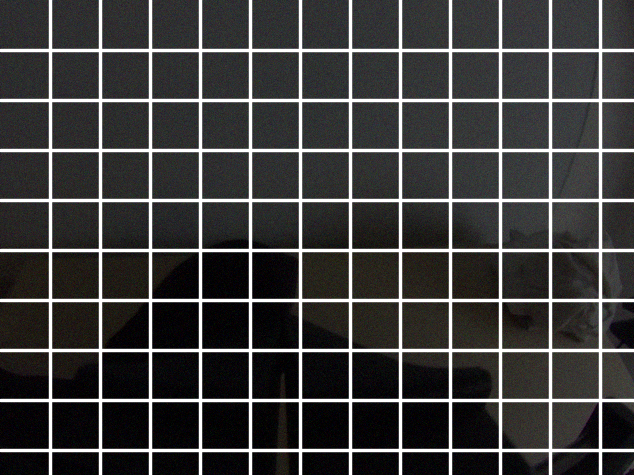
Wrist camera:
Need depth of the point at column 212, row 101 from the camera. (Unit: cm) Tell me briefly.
Approximately 44.6 centimeters.
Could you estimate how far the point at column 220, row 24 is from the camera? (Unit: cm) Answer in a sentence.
It's 37.0 centimeters away.
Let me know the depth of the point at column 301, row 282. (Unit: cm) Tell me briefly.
Maybe 47.2 centimeters.
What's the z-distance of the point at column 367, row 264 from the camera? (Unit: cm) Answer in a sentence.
That's 53.5 centimeters.
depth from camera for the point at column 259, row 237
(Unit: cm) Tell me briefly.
63.7 centimeters or so.
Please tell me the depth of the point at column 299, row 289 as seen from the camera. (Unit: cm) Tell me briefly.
Roughly 45.8 centimeters.
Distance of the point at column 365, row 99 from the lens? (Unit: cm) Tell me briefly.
Estimated at 51.4 centimeters.
